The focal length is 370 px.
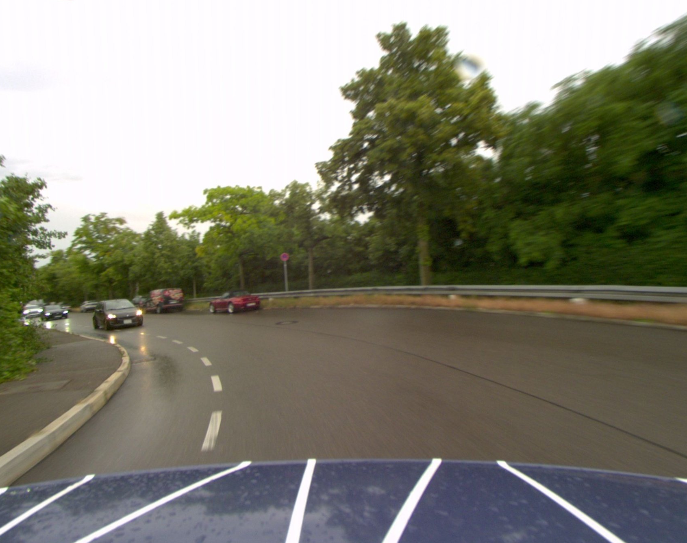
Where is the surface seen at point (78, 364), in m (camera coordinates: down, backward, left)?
(2.19, -8.16, 6.25)

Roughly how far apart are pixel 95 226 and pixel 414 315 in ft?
154

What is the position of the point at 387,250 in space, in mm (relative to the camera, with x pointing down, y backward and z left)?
(-1132, -20438, -2274)

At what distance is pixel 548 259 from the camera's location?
12.5m

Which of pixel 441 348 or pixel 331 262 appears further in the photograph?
pixel 331 262

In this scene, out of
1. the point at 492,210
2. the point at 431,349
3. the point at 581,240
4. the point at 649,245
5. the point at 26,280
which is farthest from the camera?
the point at 492,210

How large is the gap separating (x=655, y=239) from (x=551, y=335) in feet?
18.1

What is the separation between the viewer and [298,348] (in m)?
8.84

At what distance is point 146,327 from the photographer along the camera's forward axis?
17309 mm

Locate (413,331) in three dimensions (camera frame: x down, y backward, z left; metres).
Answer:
(1.59, -9.91, -1.79)

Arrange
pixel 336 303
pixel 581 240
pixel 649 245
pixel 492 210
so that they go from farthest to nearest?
pixel 336 303 > pixel 492 210 > pixel 581 240 > pixel 649 245

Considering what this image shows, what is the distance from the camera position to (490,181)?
15.2 m

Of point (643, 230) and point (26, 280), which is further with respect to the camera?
point (643, 230)

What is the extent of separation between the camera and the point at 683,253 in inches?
399

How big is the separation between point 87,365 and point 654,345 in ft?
37.7

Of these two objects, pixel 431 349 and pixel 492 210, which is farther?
pixel 492 210

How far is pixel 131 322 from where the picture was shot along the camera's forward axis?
55.6 ft

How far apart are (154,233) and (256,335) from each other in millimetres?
26739

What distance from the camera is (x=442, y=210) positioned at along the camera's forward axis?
15.7 m

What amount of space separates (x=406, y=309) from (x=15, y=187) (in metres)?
12.1

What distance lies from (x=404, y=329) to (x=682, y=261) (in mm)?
7023

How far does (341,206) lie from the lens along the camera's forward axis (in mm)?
16124

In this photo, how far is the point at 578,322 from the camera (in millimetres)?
9147
